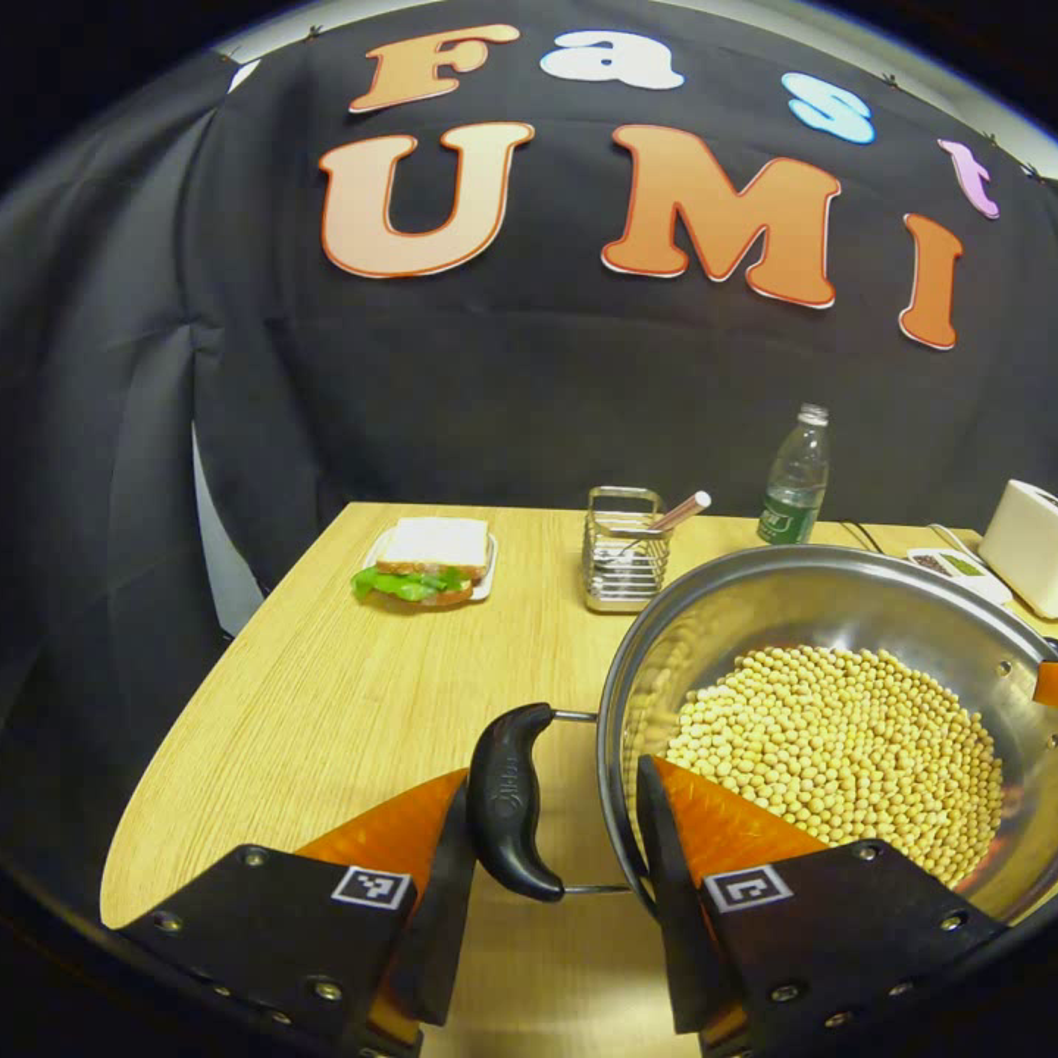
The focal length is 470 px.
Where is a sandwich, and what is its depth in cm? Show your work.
Location: (432, 560)
Edges: (375, 561), (488, 561)
Size in pixels = 488 - 375 = 113 px
Real size ≈ 10.9 cm
Distance = focal length · real size / size in pixels = 470 · 10.9 / 113 = 45.3 cm
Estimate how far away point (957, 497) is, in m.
0.70
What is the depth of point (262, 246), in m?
0.49
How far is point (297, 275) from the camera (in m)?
0.53
